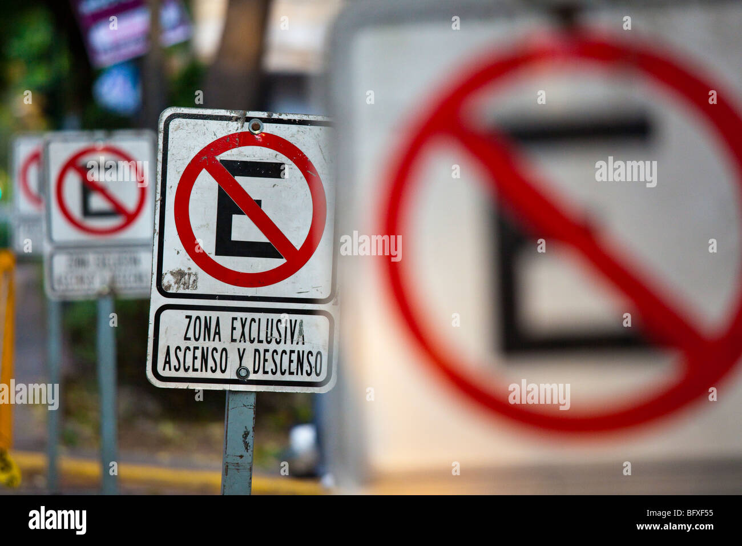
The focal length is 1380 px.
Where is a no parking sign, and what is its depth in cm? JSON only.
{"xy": [242, 253], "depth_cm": 298.3}
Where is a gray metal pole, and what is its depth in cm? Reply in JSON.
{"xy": [107, 392], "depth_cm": 492.6}
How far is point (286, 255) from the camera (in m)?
2.99
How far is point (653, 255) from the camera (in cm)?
184.1
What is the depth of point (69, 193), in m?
5.02
